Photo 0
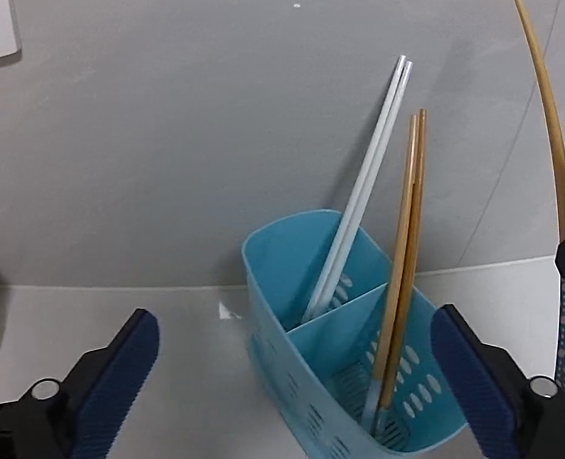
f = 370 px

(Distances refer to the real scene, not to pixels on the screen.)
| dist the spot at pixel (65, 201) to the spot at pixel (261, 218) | 0.166m |
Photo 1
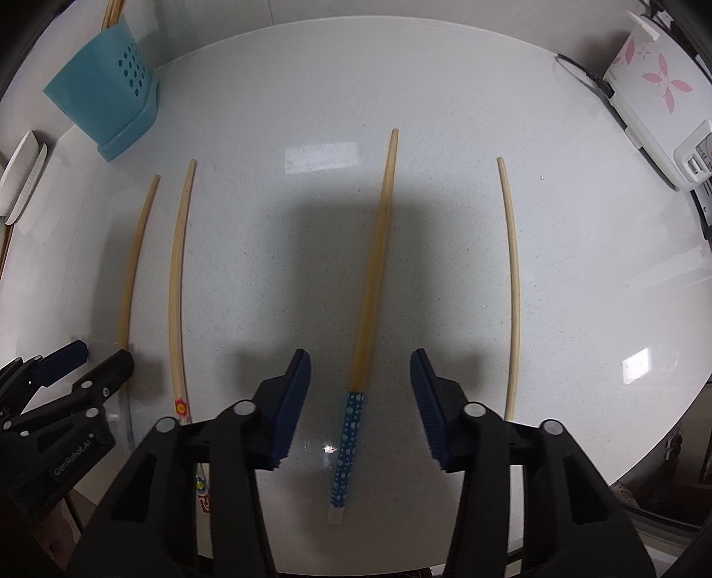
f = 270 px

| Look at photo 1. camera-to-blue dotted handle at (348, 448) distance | 0.118m |
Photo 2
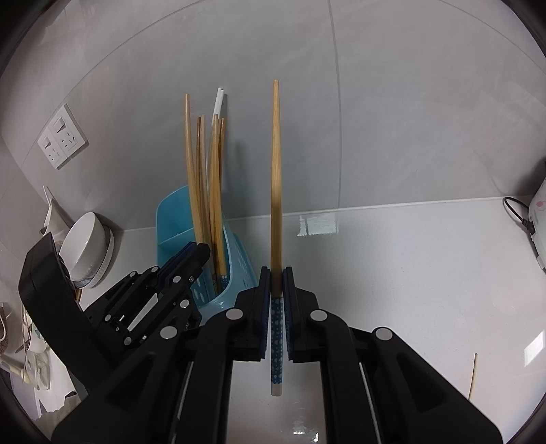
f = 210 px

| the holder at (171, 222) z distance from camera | 0.252m |
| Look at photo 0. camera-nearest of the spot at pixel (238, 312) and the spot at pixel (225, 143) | the spot at pixel (225, 143) |
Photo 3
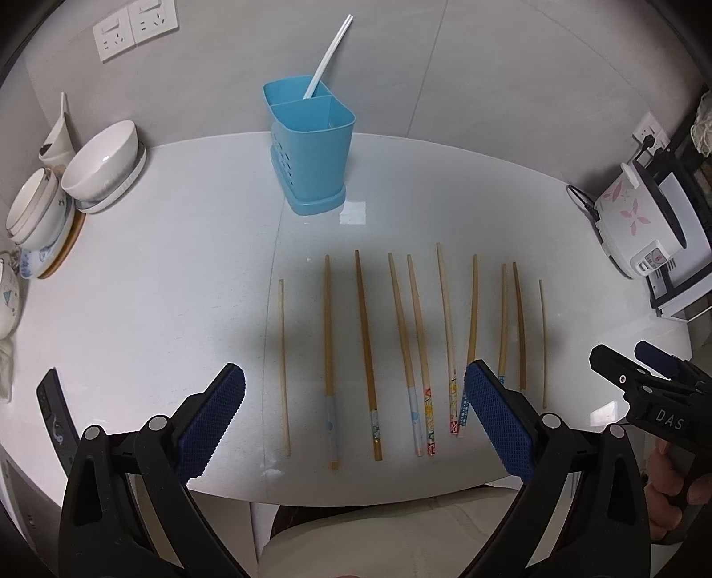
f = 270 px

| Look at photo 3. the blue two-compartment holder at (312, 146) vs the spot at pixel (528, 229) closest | the blue two-compartment holder at (312, 146) |
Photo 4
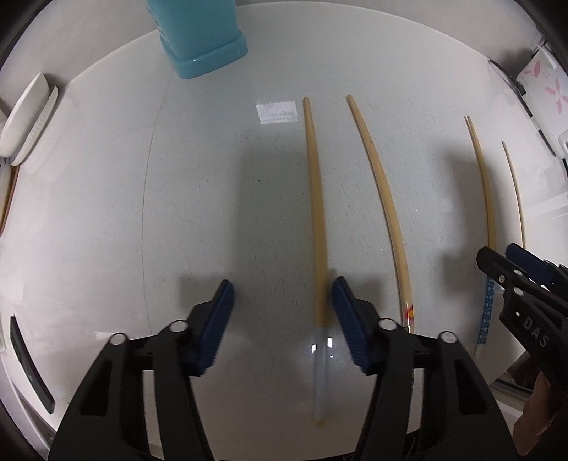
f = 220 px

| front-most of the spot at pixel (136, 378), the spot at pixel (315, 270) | the spot at pixel (136, 378) |
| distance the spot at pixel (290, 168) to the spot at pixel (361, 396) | 0.163m |
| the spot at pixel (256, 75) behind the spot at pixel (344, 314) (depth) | 0.062m |
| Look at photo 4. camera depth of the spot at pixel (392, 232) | 0.130m |
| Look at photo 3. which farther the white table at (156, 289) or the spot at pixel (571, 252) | the spot at pixel (571, 252) |
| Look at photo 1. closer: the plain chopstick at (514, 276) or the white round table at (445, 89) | the plain chopstick |
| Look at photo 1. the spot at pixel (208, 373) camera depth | 0.125m |
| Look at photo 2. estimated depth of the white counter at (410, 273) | 0.255m |
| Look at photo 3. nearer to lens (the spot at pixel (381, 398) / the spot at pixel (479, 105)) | the spot at pixel (381, 398) |
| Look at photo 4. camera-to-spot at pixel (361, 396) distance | 0.111m |
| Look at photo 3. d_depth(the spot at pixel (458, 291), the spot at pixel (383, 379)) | 0.053m |
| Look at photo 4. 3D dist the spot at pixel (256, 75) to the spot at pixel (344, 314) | 0.196m |
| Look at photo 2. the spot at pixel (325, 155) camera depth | 0.261m |
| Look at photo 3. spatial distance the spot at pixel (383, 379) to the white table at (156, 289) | 0.298m |
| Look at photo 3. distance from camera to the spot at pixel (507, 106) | 0.341m |
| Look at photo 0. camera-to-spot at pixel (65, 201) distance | 0.267m |
